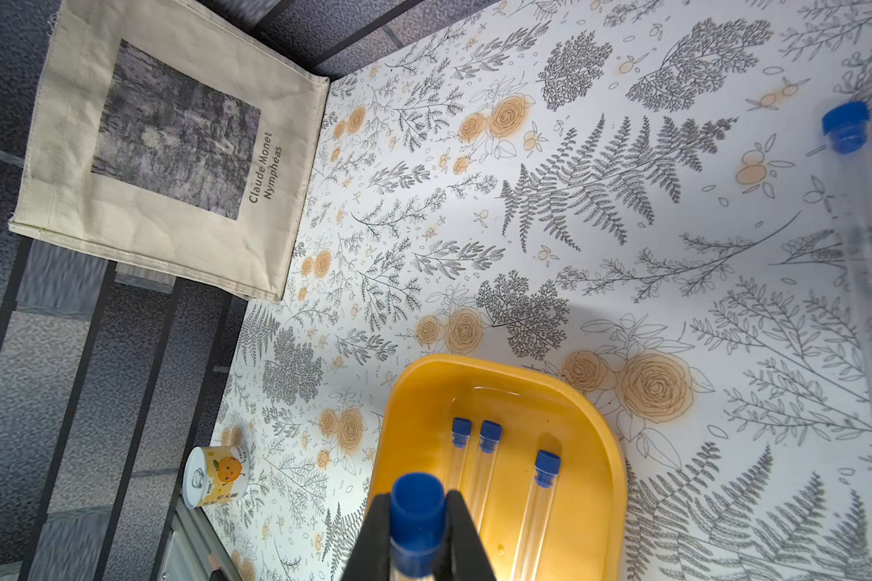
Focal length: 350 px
To pick up the small printed can at [218, 468], how wide is it across? about 9.1 cm
What's the minimum gripper opening that fits around the blue cap at [416, 494]? about 1.3 cm
